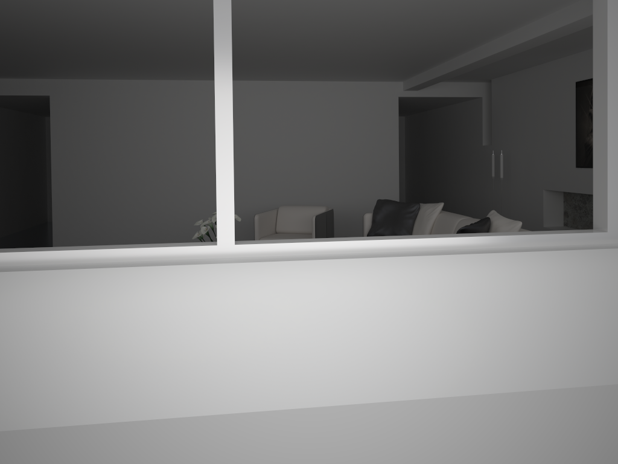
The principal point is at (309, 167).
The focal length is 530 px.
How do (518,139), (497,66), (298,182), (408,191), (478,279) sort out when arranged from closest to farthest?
(478,279), (497,66), (518,139), (298,182), (408,191)

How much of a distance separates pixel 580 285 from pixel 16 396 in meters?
3.04

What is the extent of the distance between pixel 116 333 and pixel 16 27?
330cm

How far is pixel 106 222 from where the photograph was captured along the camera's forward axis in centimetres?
782

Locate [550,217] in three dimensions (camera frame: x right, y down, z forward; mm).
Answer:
(3143, 638, 6927)

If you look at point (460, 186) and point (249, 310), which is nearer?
point (249, 310)

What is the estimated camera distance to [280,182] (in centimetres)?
816

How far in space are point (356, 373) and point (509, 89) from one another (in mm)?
6004

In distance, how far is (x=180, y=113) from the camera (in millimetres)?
7934

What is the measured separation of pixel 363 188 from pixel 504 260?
5.39 meters

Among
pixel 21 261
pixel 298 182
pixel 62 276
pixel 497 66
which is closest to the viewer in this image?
pixel 21 261

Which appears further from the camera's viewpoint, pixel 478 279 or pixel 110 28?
pixel 110 28

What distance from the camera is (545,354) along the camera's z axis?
2998 mm

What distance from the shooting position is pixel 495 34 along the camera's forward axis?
203 inches

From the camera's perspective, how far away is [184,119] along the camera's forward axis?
7947 millimetres

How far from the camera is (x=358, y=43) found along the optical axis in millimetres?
5499

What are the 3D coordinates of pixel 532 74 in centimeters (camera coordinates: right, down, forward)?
(300, -126, 712)

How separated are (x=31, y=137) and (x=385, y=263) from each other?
32.4 ft

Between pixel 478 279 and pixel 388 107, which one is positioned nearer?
pixel 478 279

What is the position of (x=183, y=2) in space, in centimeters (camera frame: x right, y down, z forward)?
(-94, -124, 398)

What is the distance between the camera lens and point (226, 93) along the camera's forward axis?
242 centimetres

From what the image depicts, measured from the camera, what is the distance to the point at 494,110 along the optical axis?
8188mm

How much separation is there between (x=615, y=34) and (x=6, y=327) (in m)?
3.36
